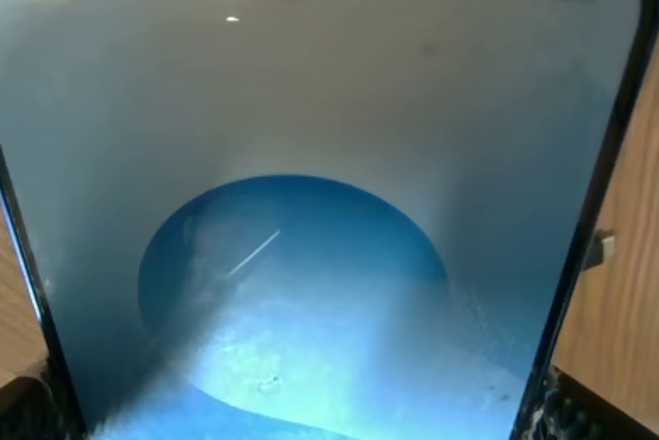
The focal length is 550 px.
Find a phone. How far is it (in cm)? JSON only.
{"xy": [303, 107], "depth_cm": 6.5}
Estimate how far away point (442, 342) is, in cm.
8.2
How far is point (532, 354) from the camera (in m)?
0.083
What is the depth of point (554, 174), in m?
0.068
